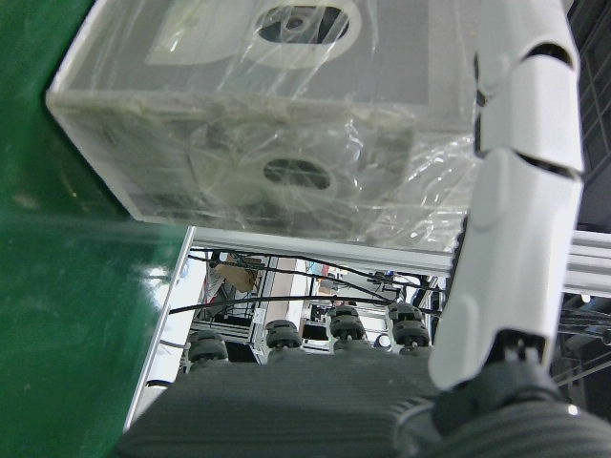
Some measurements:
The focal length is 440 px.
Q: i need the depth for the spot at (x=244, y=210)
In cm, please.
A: Its depth is about 17.4 cm.
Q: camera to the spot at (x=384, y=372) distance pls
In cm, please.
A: 9.7 cm or so.
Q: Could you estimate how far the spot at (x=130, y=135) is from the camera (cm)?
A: It's about 14.3 cm away.
